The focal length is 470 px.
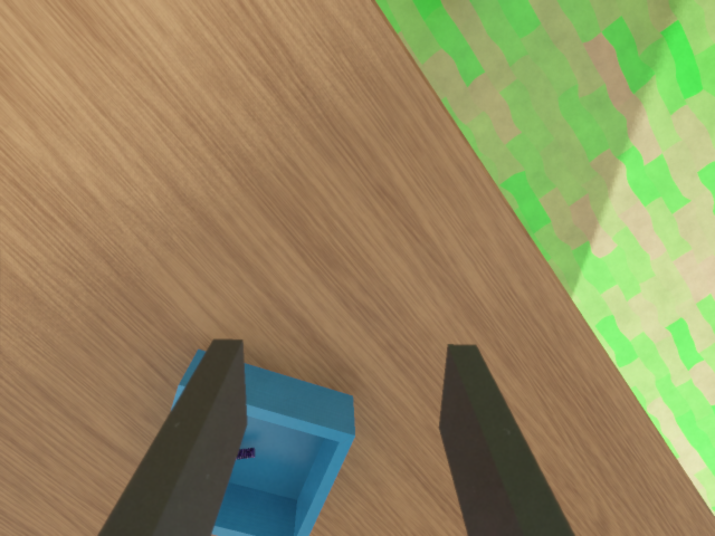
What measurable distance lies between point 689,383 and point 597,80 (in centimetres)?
78.2

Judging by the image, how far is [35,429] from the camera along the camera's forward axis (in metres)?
0.279

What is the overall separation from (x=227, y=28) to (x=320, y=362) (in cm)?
17.7

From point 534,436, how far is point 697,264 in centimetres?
100.8

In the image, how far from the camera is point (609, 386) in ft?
0.939

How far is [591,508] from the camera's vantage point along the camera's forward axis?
0.319m

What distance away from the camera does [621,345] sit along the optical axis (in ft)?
3.678

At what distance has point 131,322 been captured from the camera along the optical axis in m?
0.258

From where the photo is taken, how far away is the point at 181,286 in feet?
0.828

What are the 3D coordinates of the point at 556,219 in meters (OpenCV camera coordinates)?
(0.426, -0.104, 1.008)

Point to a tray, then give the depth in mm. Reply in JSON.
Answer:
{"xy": [283, 455], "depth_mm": 289}

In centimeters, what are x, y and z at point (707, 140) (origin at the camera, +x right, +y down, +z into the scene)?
(71.6, -26.1, 96.4)

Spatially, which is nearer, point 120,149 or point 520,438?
point 520,438

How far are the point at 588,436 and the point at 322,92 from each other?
26.1cm

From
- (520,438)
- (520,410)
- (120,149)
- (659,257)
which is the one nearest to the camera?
(520,438)

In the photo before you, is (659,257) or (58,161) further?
(659,257)

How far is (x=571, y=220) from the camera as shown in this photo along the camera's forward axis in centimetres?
101.0

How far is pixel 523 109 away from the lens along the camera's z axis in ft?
3.046
